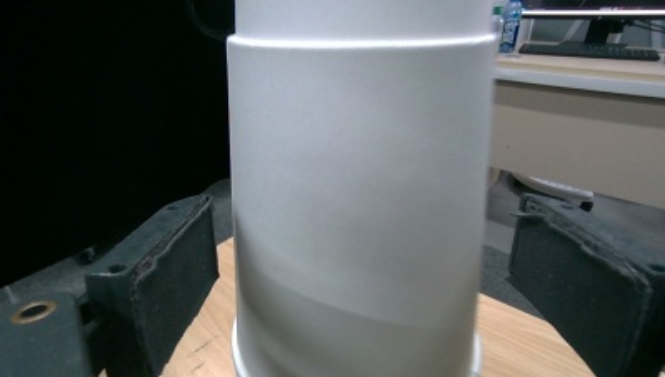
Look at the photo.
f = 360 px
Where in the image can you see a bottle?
x=509, y=25
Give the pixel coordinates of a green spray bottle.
not in this picture
